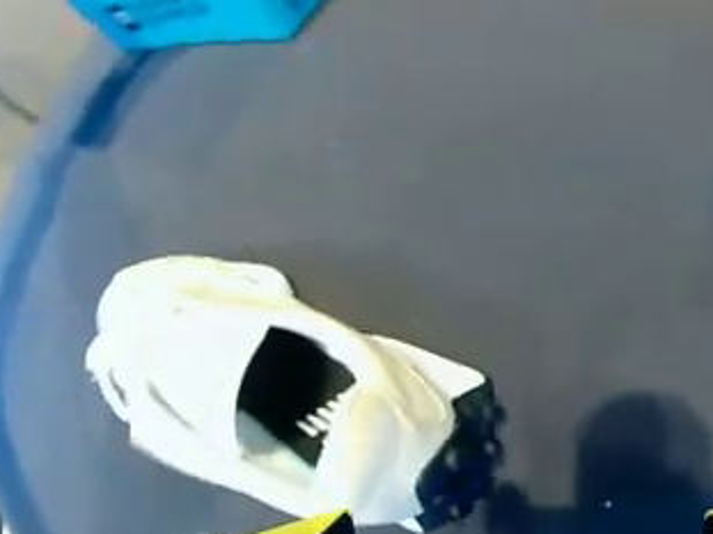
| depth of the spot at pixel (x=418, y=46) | 34.5 centimetres |
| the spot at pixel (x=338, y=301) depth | 30.2 centimetres |
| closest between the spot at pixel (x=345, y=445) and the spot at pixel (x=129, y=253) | the spot at pixel (x=345, y=445) |
